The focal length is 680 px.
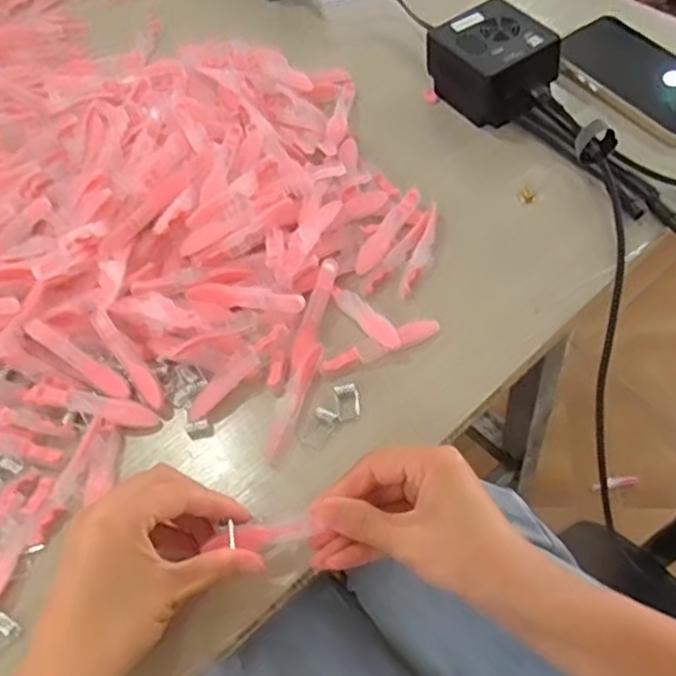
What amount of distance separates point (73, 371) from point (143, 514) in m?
0.15

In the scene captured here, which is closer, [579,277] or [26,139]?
[579,277]

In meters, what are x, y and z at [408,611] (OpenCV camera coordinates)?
(0.043, 0.164, 0.397)

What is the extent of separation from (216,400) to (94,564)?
13.3 centimetres

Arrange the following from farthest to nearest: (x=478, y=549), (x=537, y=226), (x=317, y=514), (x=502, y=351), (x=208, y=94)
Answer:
(x=208, y=94), (x=537, y=226), (x=502, y=351), (x=317, y=514), (x=478, y=549)

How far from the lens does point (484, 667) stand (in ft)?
1.28

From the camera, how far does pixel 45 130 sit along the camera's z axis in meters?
0.58

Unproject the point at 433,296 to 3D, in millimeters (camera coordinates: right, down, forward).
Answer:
(63, -27, 446)

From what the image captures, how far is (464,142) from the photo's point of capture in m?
0.52

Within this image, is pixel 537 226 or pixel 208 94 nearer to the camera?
pixel 537 226

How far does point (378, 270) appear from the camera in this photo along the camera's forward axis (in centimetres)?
45.4

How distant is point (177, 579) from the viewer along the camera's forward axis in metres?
0.33

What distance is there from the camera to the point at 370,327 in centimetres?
42.7

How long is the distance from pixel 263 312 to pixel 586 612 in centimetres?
25.4

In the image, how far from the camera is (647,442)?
1.11 meters

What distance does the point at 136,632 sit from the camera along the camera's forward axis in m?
0.32

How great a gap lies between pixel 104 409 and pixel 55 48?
1.284 ft

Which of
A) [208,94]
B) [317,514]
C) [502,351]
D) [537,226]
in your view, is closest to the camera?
[317,514]

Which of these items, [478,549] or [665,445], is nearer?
[478,549]

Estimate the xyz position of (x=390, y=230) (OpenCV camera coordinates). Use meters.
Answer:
(0.037, -0.072, 0.462)

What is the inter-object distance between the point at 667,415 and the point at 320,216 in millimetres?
912

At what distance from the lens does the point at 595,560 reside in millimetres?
635

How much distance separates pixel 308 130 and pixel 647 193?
0.836 ft
